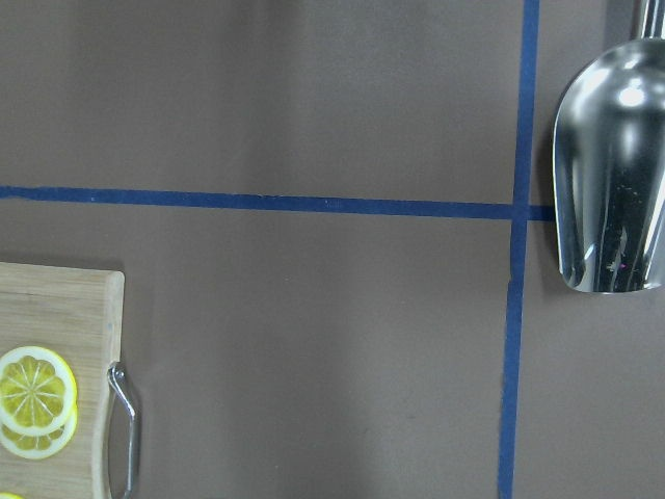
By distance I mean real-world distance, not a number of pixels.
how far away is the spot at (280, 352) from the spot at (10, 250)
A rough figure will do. 20 centimeters
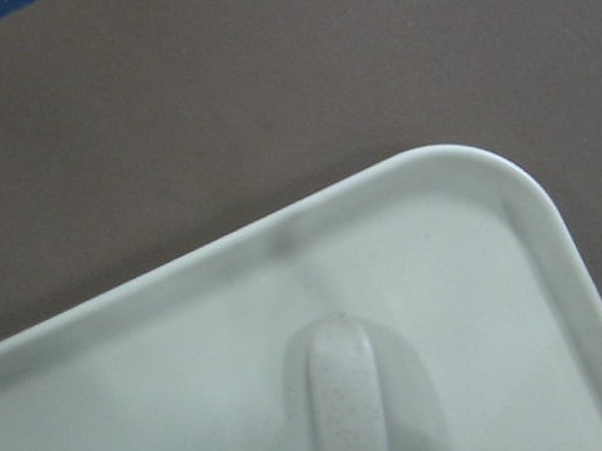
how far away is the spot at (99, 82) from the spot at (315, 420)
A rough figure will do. 11 centimeters
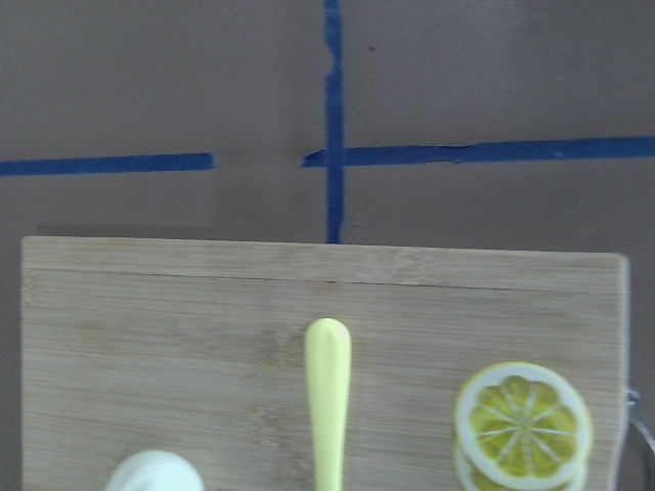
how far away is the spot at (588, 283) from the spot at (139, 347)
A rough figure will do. 24 centimeters
